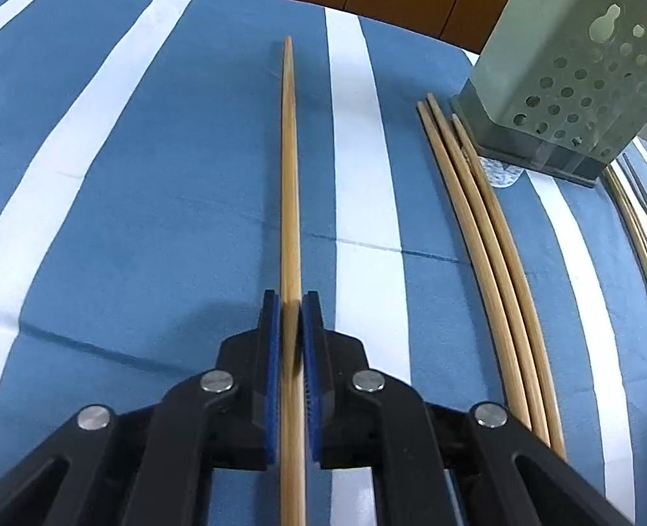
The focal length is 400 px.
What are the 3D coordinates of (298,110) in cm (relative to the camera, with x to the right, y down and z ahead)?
(-1.2, -7.7, 19.1)

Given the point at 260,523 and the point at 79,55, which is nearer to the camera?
the point at 260,523

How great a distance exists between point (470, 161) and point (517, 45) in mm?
71

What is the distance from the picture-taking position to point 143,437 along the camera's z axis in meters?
0.069

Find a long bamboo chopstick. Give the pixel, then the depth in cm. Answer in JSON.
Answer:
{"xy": [289, 175], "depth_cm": 16.1}

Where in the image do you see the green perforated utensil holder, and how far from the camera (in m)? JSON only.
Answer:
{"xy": [574, 78], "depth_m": 0.169}

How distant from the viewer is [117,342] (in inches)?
4.31

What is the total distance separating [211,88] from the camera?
0.183 meters

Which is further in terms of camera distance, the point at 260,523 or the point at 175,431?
the point at 260,523

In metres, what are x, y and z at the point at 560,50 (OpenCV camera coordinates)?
(0.125, -0.102, 0.154)

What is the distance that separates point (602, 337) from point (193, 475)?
20.2 cm

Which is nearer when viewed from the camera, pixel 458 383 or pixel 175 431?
pixel 175 431

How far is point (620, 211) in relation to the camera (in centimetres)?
24.5

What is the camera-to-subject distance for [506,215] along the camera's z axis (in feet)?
0.637

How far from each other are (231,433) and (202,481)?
0.047 ft

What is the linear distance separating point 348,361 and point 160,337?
0.060 meters

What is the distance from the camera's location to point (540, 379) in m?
0.143

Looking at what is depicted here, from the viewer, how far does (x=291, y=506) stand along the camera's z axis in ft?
0.321

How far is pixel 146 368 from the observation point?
109mm
